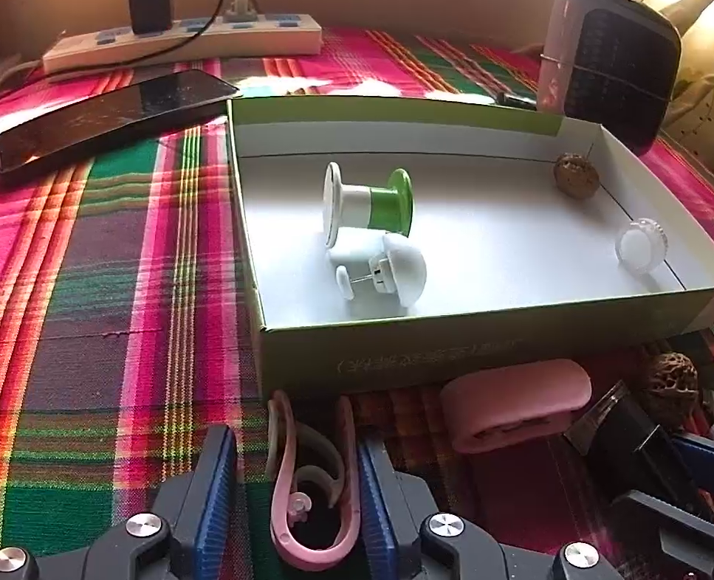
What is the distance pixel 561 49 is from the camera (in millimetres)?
278

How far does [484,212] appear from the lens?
22.1cm

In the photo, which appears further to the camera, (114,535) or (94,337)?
(94,337)

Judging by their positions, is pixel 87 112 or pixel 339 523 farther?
pixel 87 112

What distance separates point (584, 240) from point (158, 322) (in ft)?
0.687

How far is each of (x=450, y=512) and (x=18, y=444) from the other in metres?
0.134

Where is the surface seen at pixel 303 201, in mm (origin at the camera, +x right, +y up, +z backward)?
(-24, 40, -203)

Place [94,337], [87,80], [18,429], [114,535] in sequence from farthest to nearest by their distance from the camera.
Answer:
1. [87,80]
2. [94,337]
3. [18,429]
4. [114,535]

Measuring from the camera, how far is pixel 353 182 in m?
0.220

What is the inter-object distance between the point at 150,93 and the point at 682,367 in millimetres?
325

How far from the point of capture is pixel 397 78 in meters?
0.355

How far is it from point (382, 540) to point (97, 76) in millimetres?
405

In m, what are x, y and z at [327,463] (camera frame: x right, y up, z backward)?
(-0.007, -0.049, -0.121)

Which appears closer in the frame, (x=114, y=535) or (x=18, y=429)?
(x=114, y=535)

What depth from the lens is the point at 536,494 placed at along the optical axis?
0.125 metres

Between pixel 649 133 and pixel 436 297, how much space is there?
28.1cm

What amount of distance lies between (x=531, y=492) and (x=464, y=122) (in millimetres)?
195

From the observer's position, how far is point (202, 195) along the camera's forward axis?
201mm

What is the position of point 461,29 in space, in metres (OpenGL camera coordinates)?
(0.146, 0.339, -0.516)

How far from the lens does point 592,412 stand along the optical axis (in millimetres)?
128

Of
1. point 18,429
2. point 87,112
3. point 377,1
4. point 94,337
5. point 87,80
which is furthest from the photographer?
point 377,1

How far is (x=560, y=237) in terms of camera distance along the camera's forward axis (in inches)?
8.62

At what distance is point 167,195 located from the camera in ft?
0.655
